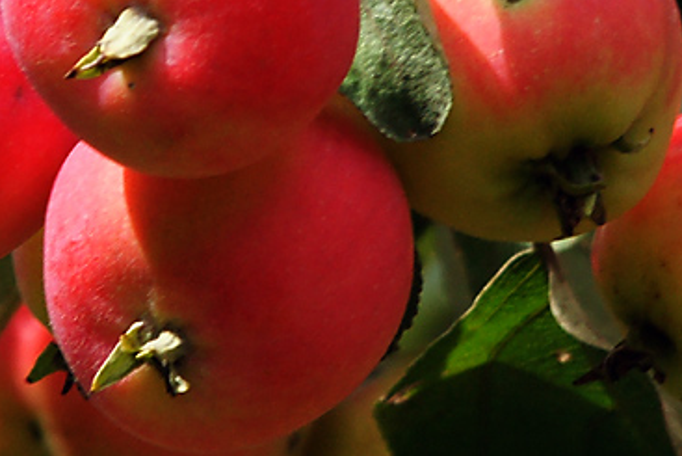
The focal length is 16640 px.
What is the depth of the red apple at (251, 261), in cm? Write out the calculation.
Opposite edges: (44, 282), (411, 282)
Physical span ≈ 3.5 cm
Span in pixels = 411 - 44 = 367 px
Distance = focal length * physical span / span in pixels = 16640 * 3.5 / 367 = 158.7 cm
